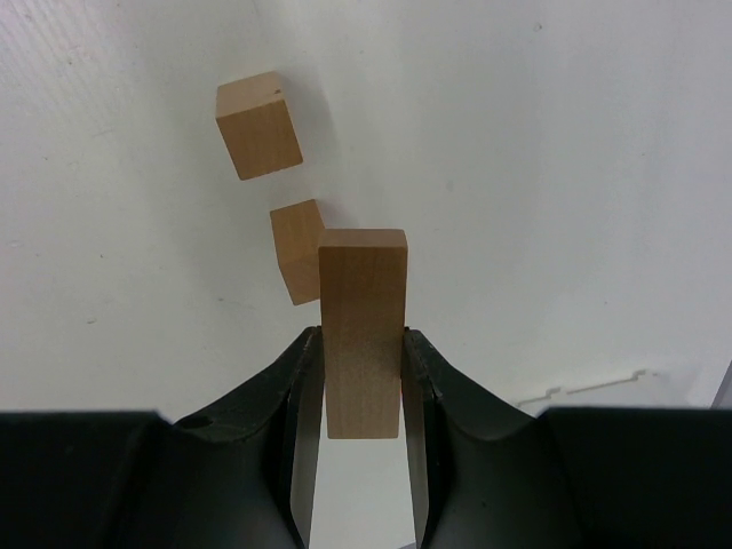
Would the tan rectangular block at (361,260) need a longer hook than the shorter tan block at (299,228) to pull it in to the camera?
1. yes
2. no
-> 2
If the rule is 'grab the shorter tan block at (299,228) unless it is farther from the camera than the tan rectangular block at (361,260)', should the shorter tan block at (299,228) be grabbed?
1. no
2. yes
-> 1
